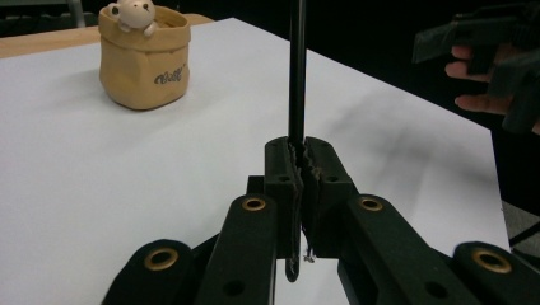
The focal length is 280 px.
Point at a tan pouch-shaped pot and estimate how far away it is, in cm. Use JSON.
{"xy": [145, 60], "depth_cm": 23.9}
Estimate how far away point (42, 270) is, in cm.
14.7
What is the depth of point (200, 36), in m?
0.452
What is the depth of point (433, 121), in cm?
40.4
